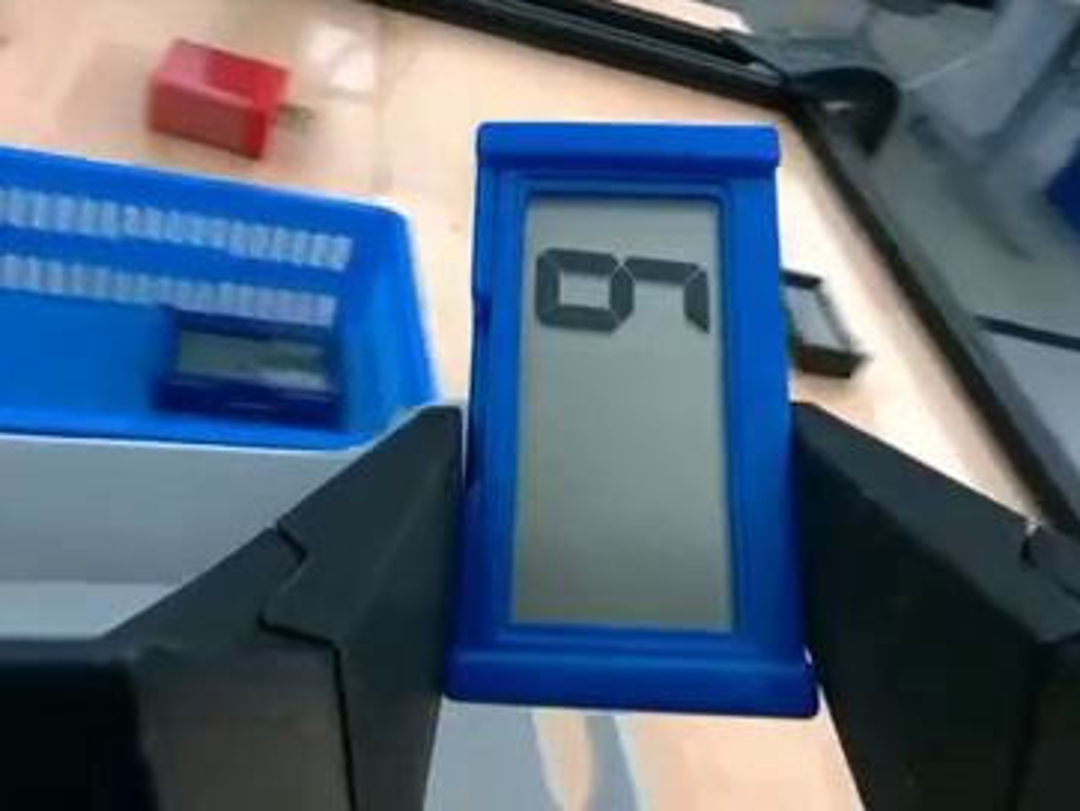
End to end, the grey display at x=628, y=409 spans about 0.043 meters.
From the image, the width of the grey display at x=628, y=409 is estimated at 0.020 meters.
